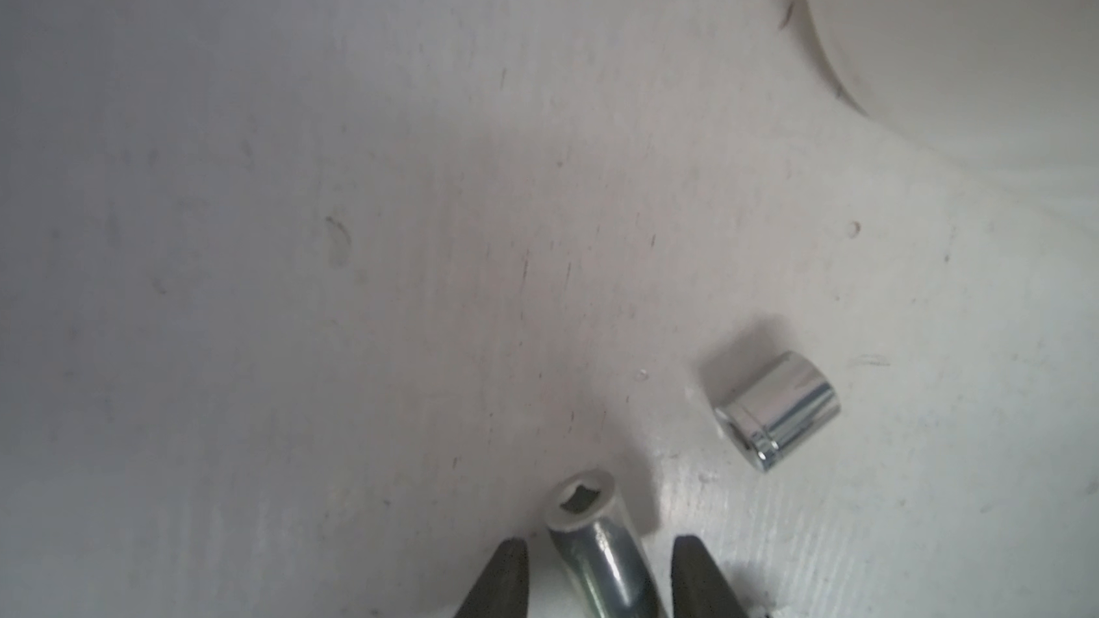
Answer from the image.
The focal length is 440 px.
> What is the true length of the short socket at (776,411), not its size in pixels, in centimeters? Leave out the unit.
2.5
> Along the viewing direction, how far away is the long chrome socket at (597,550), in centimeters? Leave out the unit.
8.9
